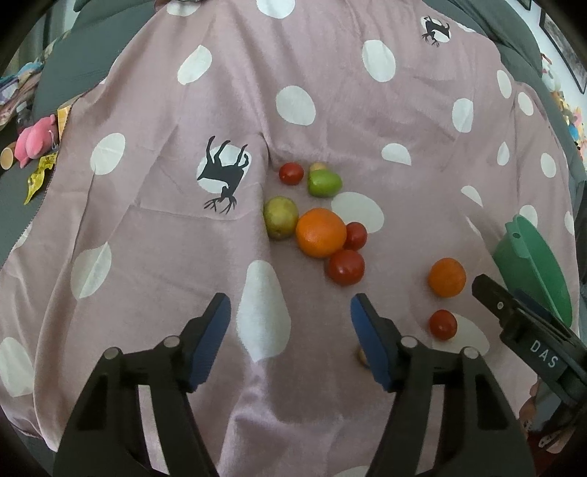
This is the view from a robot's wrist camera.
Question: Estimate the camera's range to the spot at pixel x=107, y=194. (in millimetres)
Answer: 204 mm

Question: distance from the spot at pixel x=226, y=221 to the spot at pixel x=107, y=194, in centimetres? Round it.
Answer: 17 cm

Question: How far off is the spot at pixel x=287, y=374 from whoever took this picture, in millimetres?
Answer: 119 mm

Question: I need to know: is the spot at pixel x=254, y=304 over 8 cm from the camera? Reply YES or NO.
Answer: YES

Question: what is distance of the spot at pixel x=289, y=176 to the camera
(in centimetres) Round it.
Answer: 26 cm

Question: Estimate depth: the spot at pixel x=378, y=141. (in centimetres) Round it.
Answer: 34 cm

